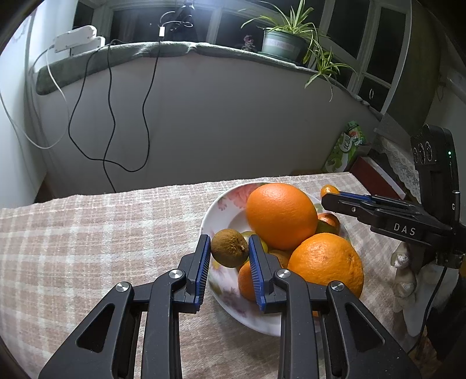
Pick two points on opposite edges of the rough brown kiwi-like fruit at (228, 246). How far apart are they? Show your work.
Physical size ≈ 2.7 cm
Opposite edges: (227, 228), (231, 268)
Apparent size = √((231 − 227)² + (268 − 228)²) = 40 px
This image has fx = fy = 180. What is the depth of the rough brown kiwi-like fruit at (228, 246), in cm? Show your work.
Depth = focal length × physical size / apparent size = 180 × 2.7 / 40 = 12.2 cm
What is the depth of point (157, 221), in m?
0.191
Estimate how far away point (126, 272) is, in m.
0.140
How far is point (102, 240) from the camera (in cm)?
15.5
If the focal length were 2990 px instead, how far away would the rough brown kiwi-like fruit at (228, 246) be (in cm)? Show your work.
Depth = focal length × physical size / apparent size = 2990 × 2.7 / 40 = 201.8 cm
